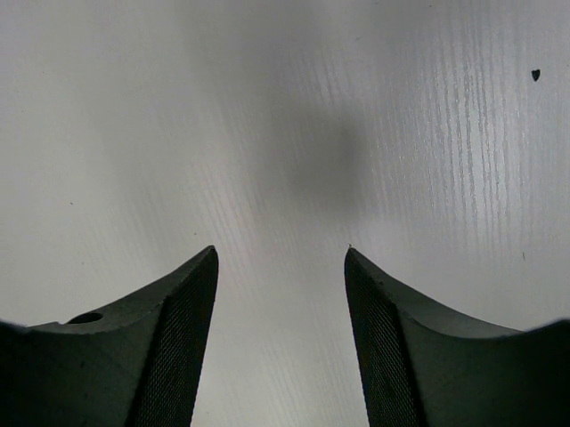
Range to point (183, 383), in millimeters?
Around 100mm
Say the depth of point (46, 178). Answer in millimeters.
Around 214mm
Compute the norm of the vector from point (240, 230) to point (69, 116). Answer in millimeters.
Around 116mm
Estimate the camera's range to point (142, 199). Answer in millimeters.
Around 205mm
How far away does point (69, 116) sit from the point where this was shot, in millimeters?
Around 195mm
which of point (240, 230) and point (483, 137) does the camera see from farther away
Point (240, 230)
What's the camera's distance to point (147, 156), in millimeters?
Around 194mm
